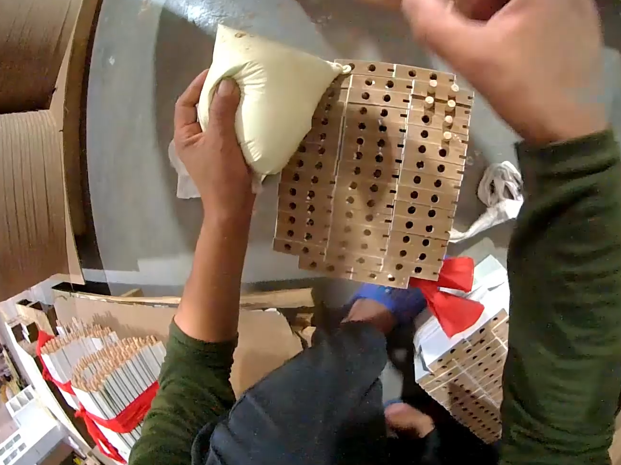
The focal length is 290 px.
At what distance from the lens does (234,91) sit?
0.212 m

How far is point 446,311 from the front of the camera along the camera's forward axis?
311mm

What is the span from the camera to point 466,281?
12.32 inches

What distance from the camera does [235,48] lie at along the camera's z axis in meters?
0.203

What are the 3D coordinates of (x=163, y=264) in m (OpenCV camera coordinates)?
(-0.367, 0.075, 0.657)

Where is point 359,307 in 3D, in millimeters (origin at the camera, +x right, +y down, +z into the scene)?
(80, 125, 470)

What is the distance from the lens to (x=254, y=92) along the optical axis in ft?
0.675

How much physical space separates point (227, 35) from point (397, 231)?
0.810ft

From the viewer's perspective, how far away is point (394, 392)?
20.70 inches

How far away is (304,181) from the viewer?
298 mm

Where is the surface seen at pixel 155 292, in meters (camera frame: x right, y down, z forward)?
(-0.406, 0.148, 0.671)

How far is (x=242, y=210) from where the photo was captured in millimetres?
263

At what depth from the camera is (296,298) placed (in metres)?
0.472
